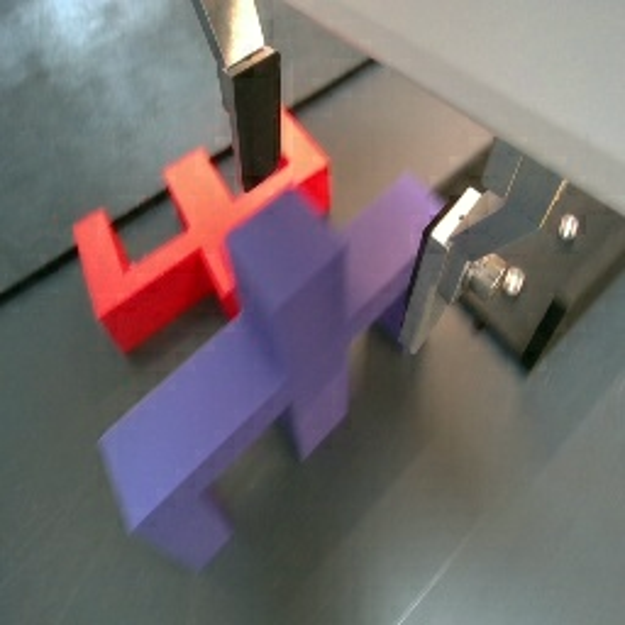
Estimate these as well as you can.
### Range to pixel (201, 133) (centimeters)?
30cm

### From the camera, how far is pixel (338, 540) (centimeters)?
18cm

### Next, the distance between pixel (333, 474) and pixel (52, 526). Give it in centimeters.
14cm

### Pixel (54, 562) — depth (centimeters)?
19cm

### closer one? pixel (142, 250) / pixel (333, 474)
pixel (333, 474)

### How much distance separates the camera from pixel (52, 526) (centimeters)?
19cm

